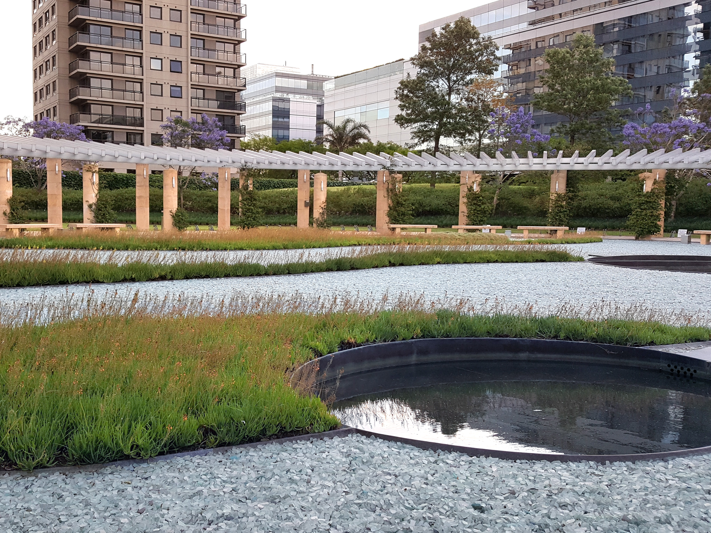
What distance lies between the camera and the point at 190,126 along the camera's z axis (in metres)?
39.2

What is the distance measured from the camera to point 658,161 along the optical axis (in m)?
23.1

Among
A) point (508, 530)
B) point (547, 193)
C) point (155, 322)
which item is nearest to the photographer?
point (508, 530)

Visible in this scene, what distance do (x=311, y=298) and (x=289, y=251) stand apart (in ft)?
22.8

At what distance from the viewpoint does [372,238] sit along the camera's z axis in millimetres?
19646

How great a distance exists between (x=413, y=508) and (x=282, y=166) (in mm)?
24179

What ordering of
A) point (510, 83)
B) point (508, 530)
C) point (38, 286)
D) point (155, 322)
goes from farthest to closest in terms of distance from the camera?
1. point (510, 83)
2. point (38, 286)
3. point (155, 322)
4. point (508, 530)

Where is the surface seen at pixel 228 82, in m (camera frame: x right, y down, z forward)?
(-11.11, -16.14, 54.06)

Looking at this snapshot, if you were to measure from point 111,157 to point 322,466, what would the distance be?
21.5 meters

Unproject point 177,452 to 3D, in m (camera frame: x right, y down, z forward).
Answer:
(-1.08, 1.13, 3.73)

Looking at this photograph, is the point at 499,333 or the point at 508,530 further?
the point at 499,333

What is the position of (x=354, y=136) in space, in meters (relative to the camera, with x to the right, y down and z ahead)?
(-0.07, -10.34, 48.94)

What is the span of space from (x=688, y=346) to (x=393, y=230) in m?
19.9

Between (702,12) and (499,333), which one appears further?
(702,12)

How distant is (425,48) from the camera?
35.5m

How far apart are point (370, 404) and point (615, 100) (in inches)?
1374

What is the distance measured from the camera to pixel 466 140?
122ft

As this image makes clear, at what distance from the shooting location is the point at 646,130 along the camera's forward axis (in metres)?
29.5

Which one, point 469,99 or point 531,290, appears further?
point 469,99

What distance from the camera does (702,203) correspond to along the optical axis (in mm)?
27475

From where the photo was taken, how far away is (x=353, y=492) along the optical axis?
3.35 metres

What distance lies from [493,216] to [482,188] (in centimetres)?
194

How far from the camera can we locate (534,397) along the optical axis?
19.5 feet
